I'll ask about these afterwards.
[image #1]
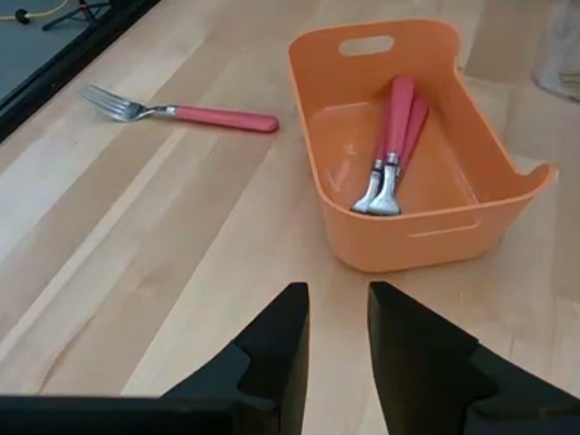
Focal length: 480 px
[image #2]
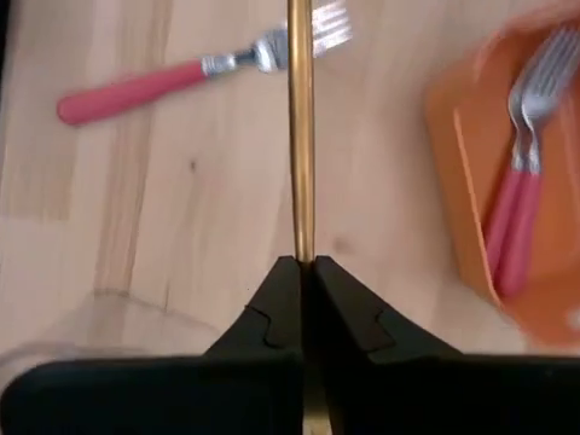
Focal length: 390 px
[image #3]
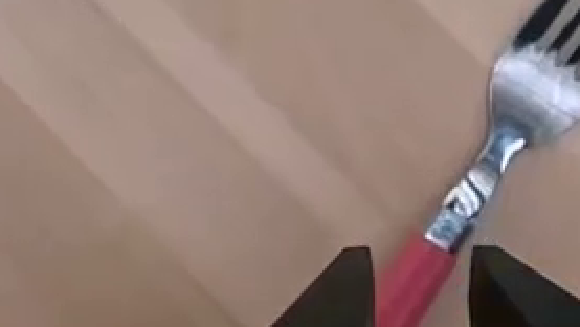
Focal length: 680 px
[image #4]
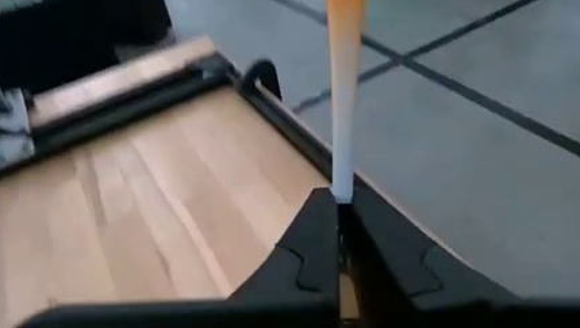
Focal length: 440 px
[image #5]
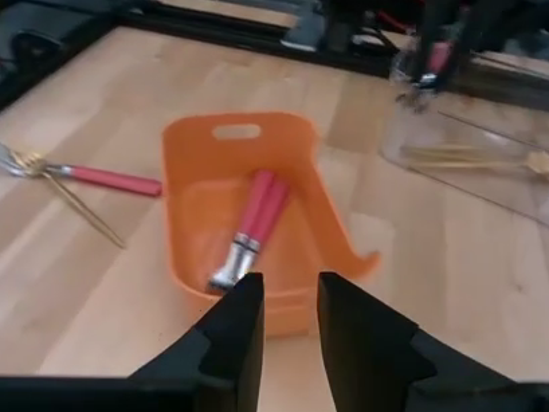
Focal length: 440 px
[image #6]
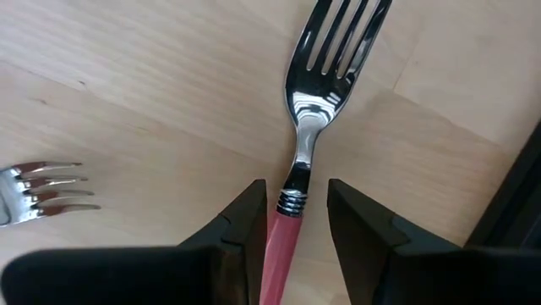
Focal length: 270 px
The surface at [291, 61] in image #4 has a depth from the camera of 241.2 cm.
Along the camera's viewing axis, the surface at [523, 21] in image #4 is 250.8 cm out.
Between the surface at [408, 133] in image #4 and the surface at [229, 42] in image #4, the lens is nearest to the surface at [408, 133] in image #4.
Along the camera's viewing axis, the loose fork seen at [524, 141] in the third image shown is 17.6 cm out.
